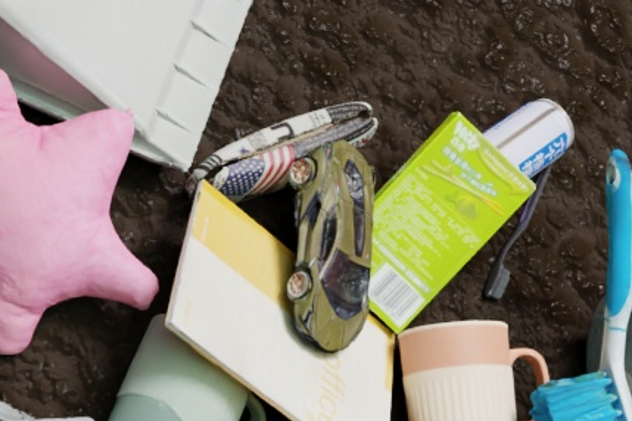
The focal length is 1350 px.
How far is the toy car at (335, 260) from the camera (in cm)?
97.5
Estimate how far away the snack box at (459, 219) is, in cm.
103.5
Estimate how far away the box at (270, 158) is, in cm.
101.9
